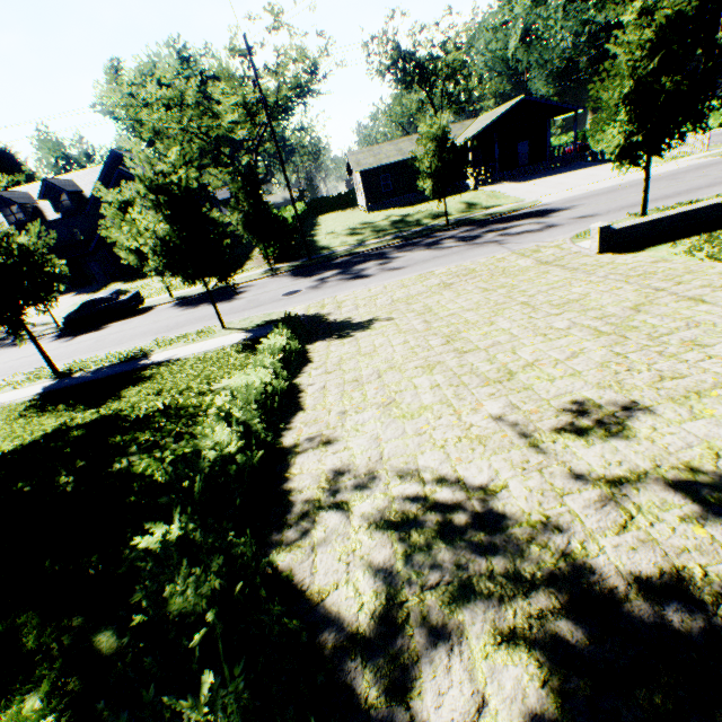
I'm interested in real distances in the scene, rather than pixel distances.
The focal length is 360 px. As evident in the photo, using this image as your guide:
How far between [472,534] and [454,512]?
291 mm

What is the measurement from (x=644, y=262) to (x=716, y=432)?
26.5 feet

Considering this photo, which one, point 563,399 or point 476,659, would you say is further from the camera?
point 563,399

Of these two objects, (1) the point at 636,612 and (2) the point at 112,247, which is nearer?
(1) the point at 636,612

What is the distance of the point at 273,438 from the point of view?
5.61 m

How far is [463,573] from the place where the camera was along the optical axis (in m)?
2.88

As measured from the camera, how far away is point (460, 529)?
324cm

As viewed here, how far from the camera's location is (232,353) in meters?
11.4

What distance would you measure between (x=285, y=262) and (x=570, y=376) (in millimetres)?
24560

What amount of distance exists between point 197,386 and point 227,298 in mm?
12867

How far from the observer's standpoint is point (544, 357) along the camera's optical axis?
5969 millimetres

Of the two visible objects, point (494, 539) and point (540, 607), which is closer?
point (540, 607)

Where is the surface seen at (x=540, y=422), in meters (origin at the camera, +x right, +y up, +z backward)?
(2.18, -0.75, -4.38)

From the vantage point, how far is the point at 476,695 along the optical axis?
2.21 m

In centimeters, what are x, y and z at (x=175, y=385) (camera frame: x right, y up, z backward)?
(-480, -63, -934)

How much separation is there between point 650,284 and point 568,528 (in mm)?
7442

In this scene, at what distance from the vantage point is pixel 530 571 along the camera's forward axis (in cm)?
277

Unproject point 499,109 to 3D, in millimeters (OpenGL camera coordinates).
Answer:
(13386, 24314, -34969)

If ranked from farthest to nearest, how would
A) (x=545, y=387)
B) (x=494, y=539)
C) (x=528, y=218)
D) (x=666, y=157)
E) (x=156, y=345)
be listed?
(x=666, y=157) > (x=528, y=218) > (x=156, y=345) > (x=545, y=387) > (x=494, y=539)

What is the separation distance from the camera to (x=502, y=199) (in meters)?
28.8

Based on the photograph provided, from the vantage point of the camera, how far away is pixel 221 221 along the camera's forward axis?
42.9 ft

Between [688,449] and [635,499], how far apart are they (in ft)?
3.02

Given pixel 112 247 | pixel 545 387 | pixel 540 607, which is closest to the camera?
pixel 540 607
